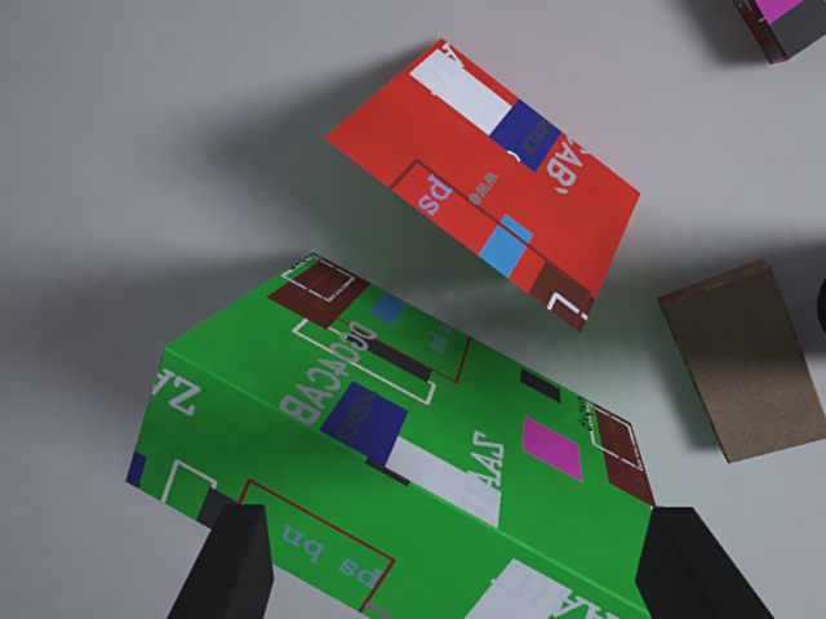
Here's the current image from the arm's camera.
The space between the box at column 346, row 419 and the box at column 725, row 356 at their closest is 3.3 centimeters.
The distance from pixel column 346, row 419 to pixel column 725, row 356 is 16.8 centimeters.
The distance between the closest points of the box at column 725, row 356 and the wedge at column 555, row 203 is 3.7 centimeters.
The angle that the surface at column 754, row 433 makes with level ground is 0°.
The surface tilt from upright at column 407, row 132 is 32°.
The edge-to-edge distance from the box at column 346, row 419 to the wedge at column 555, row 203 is 5.1 centimeters.
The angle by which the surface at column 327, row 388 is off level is 90°.
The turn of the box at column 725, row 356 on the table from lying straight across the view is 61°.
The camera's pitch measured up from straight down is 24°.
